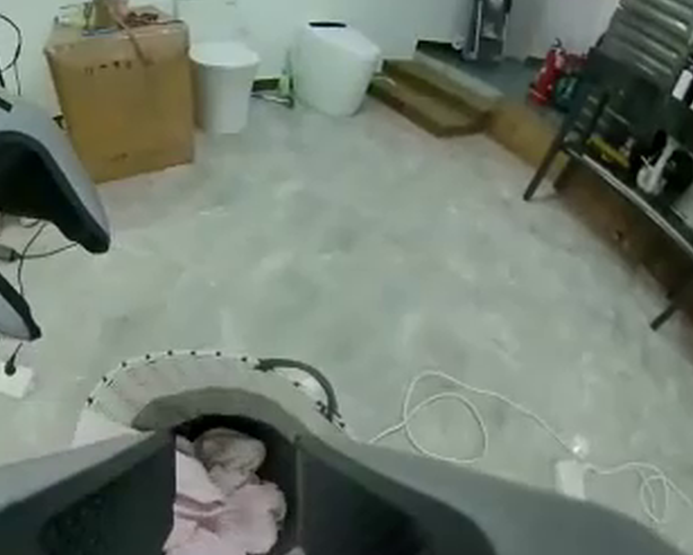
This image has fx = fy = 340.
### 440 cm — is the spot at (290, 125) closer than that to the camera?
yes

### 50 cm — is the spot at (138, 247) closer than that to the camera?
no

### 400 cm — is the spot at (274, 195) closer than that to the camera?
yes

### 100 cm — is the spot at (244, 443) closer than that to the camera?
yes

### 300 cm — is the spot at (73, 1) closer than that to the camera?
yes

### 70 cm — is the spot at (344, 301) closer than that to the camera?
no

